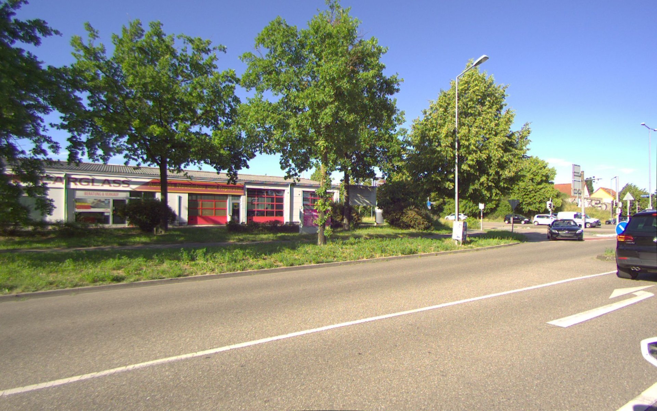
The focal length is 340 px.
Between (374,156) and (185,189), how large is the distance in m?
16.5

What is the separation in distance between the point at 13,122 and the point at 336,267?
903 centimetres

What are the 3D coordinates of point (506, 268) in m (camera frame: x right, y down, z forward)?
(5.12, 1.69, 9.80)

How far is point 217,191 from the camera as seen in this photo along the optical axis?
30.8 meters

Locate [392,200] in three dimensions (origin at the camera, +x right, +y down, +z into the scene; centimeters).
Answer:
(604, -71, 3310)

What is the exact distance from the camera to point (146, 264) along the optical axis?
9224mm

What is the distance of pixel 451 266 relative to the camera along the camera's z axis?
1010cm

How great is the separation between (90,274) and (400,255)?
32.1ft

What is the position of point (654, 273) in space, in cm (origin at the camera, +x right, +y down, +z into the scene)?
(840, 163, 874)

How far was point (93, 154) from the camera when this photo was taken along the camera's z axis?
599 inches

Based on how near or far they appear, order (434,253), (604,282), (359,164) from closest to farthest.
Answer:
(604,282), (434,253), (359,164)

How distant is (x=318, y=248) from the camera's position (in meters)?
12.3

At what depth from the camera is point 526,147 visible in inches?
668

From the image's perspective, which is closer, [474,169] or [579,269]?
[579,269]

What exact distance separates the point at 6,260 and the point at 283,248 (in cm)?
758

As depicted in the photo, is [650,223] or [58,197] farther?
[58,197]

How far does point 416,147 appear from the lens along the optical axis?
1880 centimetres

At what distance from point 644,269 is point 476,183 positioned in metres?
10.6

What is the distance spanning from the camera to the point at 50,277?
24.5ft

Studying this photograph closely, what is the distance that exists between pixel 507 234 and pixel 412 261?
16226mm

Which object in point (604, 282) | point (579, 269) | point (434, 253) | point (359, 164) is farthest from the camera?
point (359, 164)

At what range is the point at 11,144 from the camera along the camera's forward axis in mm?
10128

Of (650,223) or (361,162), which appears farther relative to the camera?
(361,162)
